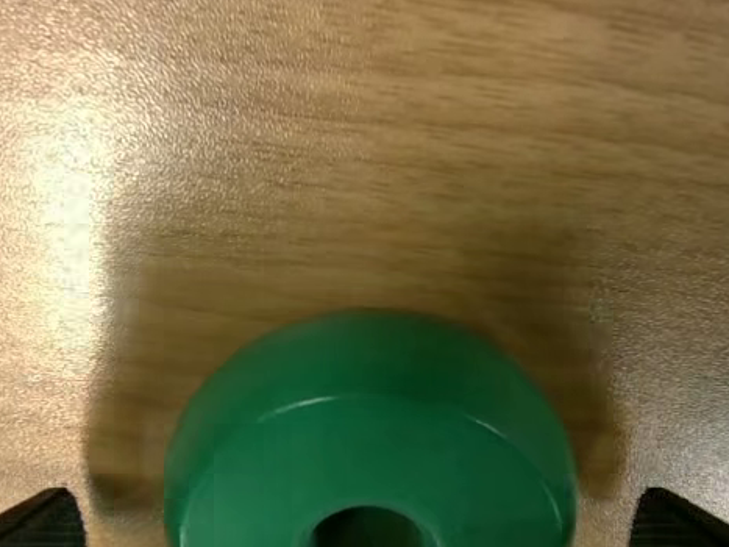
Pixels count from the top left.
Question: Estimate how far from the lens the surface at (636, 397) is. (Unit: m)
Answer: 0.091

Question: I'd like the distance from the camera to the surface at (333, 136). (Unit: m)
Answer: 0.077

Question: If you measured straight from the surface at (47, 157) to the surface at (673, 399) with a ruler, what would you get in m?
Answer: 0.095

Question: depth of the surface at (673, 399)
(Unit: m)
Answer: 0.091

